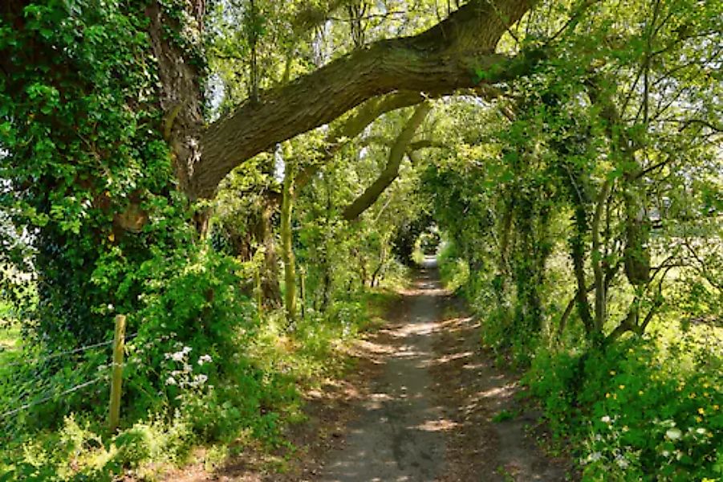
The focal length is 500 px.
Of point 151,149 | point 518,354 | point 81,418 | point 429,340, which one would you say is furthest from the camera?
point 429,340

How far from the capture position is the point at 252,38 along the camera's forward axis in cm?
784

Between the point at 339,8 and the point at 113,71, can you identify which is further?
the point at 339,8

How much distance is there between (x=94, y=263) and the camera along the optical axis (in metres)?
6.42

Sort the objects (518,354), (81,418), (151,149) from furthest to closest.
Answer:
(518,354), (151,149), (81,418)

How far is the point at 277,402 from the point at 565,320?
5.19 meters

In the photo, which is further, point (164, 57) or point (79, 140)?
point (164, 57)

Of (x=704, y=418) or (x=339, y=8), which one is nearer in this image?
(x=704, y=418)

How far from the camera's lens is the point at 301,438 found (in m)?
6.95

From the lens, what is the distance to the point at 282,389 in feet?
27.0

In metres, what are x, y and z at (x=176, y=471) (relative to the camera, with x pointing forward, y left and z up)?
(5.20, 1.93, -2.41)

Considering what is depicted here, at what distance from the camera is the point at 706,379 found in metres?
4.76

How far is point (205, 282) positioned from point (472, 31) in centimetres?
531

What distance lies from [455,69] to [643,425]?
5.14 m

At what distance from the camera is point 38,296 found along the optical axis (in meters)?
6.71

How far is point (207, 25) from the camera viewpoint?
330 inches

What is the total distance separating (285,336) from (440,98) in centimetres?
606

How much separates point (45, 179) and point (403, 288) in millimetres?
22680

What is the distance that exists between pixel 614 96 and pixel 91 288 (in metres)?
7.17

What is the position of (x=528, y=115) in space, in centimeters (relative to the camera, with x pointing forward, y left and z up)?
(616, -207, 155)

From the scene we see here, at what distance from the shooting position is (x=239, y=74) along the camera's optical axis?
955 cm

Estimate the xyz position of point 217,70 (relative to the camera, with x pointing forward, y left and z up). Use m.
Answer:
(9.62, 2.78, 3.30)

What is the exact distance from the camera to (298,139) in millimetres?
10805
